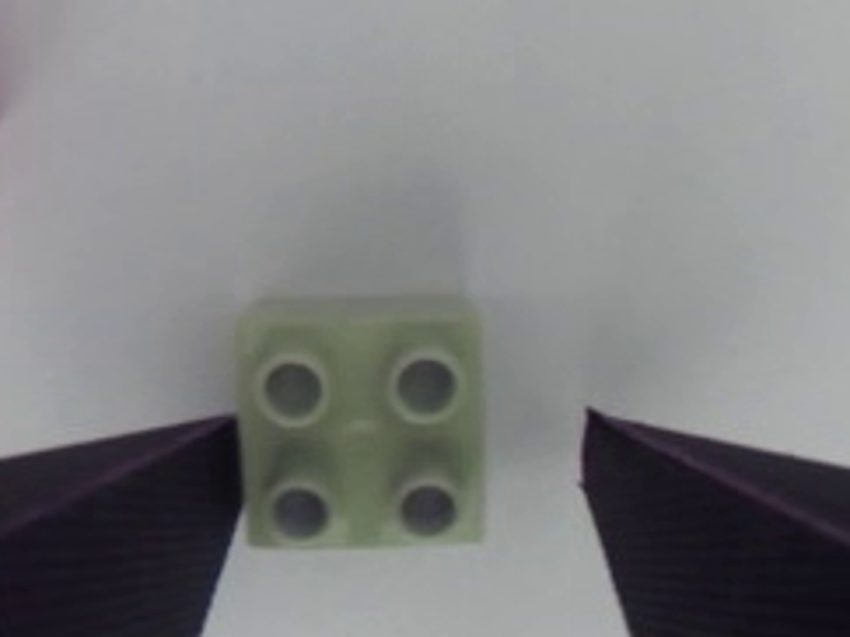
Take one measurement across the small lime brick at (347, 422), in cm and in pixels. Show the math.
True span ≈ 3.2 cm
Edge pixels: (240, 425), (485, 419)
Span in the image = √((485 − 240)² + (425 − 419)²) = 245 px
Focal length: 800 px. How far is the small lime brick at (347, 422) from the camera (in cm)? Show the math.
Distance = focal length × true span / span in the image = 800 × 3.2 / 245 = 10.4 cm
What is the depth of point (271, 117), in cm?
11.3
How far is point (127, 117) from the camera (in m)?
0.11
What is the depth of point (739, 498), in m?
0.07
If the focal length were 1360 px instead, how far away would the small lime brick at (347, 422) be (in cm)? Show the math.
Distance = focal length × true span / span in the image = 1360 × 3.2 / 245 = 17.8 cm
